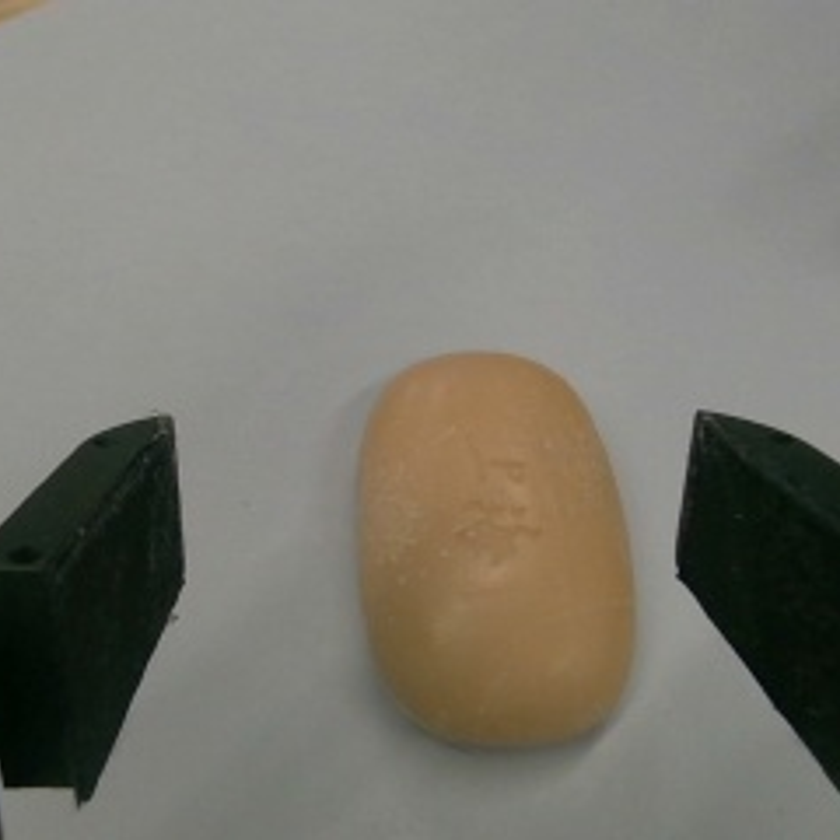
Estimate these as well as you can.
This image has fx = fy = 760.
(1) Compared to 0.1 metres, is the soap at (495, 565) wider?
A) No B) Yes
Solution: A)
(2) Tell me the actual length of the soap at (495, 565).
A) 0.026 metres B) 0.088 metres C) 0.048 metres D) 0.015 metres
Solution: B)
